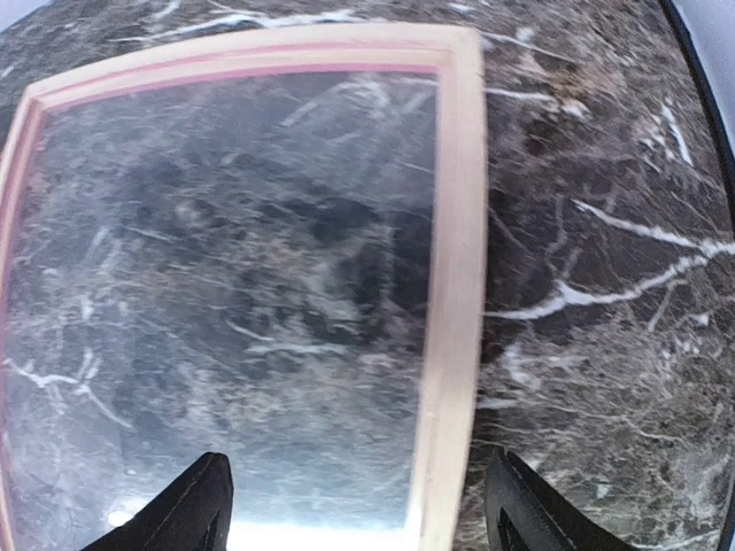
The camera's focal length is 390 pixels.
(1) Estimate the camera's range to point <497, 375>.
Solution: 167 millimeters.
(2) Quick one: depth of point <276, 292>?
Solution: 185 millimeters.
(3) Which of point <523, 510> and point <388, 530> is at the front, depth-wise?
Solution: Point <523, 510>.
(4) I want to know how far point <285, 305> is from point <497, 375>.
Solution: 104 millimeters.
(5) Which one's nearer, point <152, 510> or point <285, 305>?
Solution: Point <152, 510>.
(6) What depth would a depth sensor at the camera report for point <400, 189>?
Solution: 184 millimeters.
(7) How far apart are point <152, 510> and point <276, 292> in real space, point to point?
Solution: 129 millimeters.
